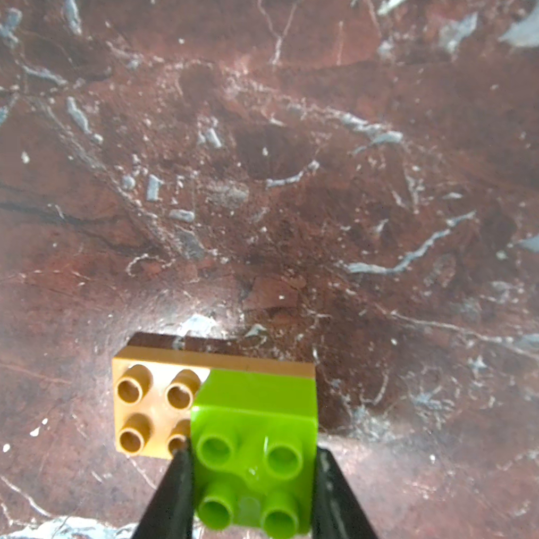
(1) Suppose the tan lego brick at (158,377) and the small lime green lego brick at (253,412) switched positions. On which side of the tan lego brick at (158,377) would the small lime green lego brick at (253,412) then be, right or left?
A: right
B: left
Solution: B: left
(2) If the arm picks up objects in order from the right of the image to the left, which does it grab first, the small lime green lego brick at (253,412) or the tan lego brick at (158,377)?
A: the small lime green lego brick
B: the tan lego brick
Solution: A: the small lime green lego brick
